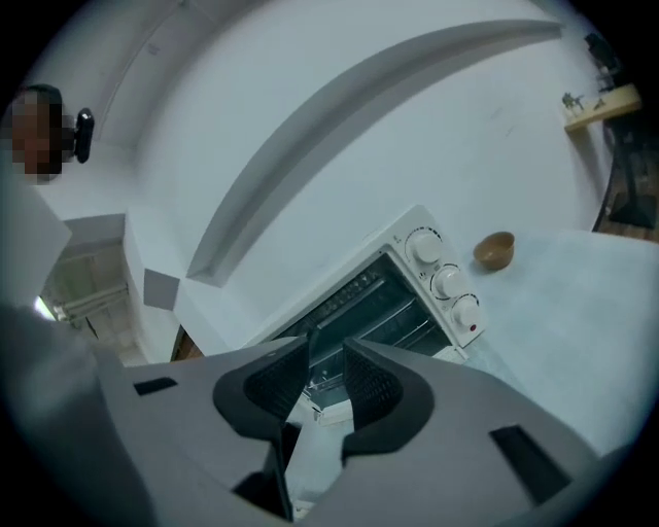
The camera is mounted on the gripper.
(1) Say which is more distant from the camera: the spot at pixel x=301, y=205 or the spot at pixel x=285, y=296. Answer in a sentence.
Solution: My answer is the spot at pixel x=285, y=296.
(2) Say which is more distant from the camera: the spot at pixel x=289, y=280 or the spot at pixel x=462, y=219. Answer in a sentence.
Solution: My answer is the spot at pixel x=289, y=280.
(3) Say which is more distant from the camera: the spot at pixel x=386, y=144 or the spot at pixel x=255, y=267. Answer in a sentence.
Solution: My answer is the spot at pixel x=255, y=267.
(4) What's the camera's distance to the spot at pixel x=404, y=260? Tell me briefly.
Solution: Roughly 0.194 meters.
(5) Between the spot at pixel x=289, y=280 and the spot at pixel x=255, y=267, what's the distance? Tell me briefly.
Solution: 0.192 meters
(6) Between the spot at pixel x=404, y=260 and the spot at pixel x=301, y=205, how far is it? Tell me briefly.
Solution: Approximately 0.508 meters.
